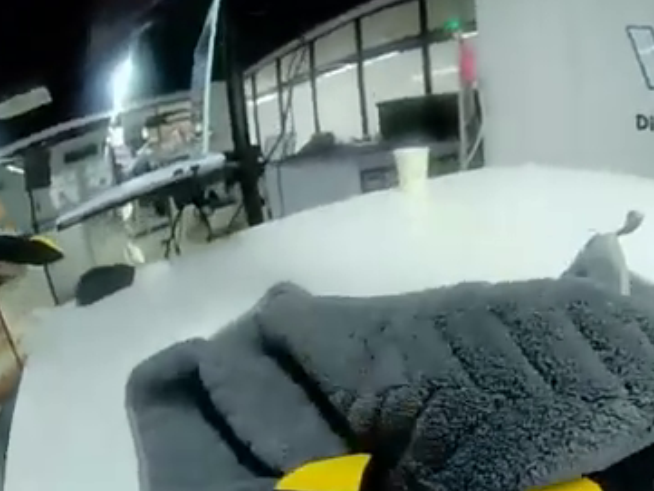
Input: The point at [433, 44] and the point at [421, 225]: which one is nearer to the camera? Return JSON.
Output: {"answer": "point at [421, 225]"}
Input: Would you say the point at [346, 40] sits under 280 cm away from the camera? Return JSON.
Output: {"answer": false}
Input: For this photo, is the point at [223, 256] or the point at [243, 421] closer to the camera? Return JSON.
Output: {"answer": "point at [243, 421]"}
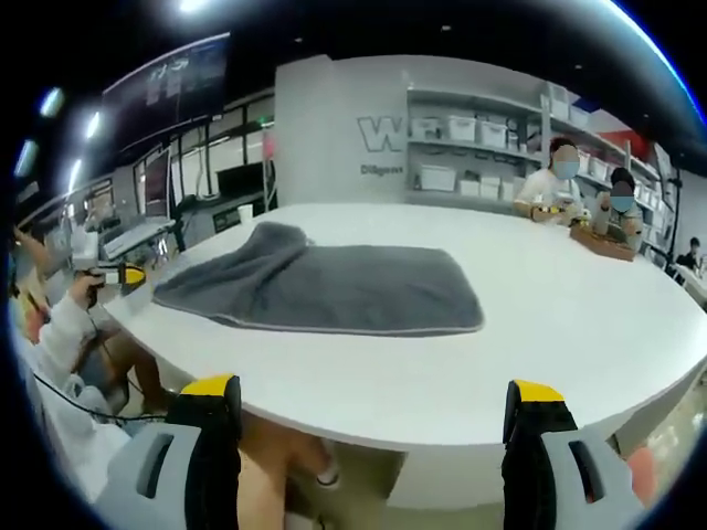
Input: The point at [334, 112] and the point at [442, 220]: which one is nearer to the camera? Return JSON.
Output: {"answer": "point at [442, 220]"}
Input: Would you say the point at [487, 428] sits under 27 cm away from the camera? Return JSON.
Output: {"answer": true}
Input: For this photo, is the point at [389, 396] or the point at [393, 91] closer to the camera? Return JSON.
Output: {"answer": "point at [389, 396]"}
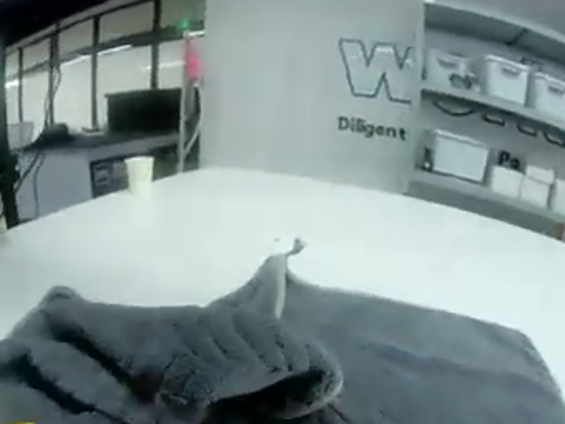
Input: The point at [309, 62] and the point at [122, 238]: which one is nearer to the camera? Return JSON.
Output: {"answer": "point at [122, 238]"}
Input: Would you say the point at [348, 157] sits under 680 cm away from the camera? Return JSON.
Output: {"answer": true}
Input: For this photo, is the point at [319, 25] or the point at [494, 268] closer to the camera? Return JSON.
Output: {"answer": "point at [494, 268]"}
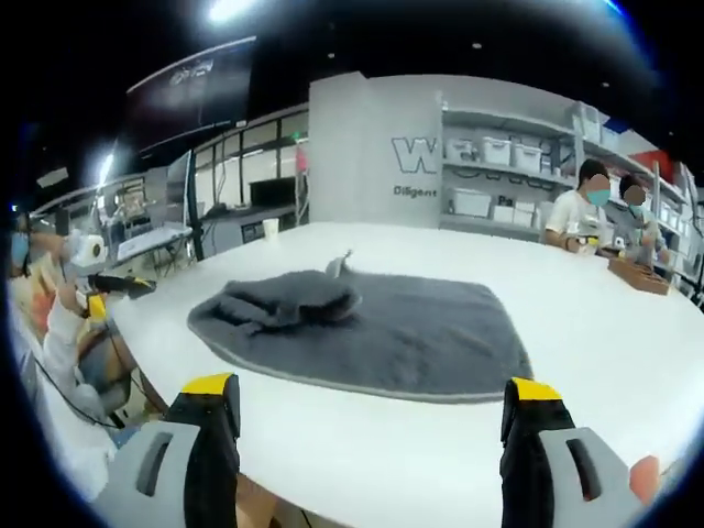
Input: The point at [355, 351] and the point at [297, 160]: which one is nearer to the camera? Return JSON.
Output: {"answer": "point at [355, 351]"}
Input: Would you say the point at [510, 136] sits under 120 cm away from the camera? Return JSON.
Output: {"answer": false}
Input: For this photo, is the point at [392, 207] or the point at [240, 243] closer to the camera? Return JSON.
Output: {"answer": "point at [240, 243]"}
